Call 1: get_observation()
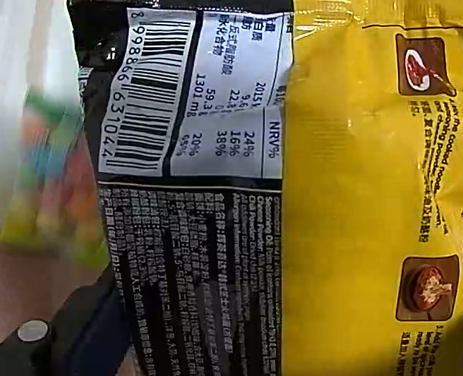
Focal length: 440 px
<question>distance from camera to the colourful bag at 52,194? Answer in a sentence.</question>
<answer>From the viewpoint of this photo, the colourful bag at 52,194 is 0.216m away.</answer>
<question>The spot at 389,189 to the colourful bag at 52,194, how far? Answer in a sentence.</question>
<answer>The vector from the spot at 389,189 to the colourful bag at 52,194 has a length of 0.184m.</answer>
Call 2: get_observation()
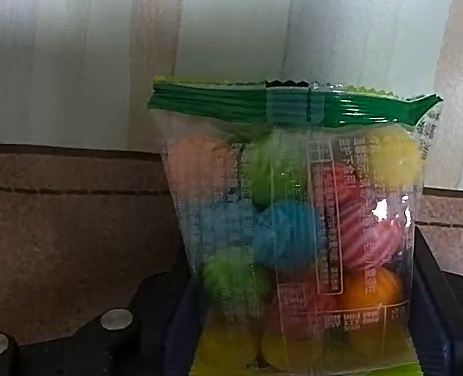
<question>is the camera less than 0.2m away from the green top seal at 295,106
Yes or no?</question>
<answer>yes</answer>
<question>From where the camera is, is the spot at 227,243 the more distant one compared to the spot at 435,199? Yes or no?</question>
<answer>no</answer>
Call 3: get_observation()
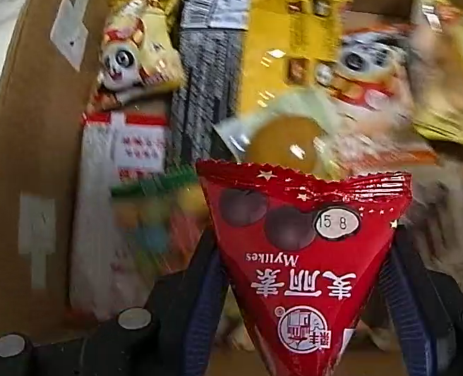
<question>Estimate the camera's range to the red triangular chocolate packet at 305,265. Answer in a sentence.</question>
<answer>The scene depth at the red triangular chocolate packet at 305,265 is 0.095m.</answer>
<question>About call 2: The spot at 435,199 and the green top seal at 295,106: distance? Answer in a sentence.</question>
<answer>The 3D distance between the spot at 435,199 and the green top seal at 295,106 comes to 0.063m.</answer>
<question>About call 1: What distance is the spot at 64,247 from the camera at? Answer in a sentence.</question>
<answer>In camera coordinates, the spot at 64,247 has a depth of 0.219m.</answer>
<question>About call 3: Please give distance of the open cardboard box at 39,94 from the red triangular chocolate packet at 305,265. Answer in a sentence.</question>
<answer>The estimated distance from the red triangular chocolate packet at 305,265 to the open cardboard box at 39,94 is 0.171m.</answer>
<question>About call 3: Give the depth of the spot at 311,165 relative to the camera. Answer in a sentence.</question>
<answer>In camera coordinates, the spot at 311,165 has a depth of 0.215m.</answer>
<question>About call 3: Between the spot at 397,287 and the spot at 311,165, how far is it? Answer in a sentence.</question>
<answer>The vector from the spot at 311,165 to the spot at 397,287 has a length of 0.128m.</answer>
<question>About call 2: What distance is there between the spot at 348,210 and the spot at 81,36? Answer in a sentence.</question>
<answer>Between the spot at 348,210 and the spot at 81,36, the distance is 0.096m.</answer>
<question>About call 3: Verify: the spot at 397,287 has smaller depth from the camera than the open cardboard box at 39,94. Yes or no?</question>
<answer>yes</answer>
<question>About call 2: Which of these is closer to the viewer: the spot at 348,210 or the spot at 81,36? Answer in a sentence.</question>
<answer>Between the spot at 348,210 and the spot at 81,36, the lens is nearest to the spot at 348,210.</answer>
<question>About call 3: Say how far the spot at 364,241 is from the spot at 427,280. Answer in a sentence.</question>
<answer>distance from the spot at 364,241 to the spot at 427,280 is roughly 0.018m</answer>
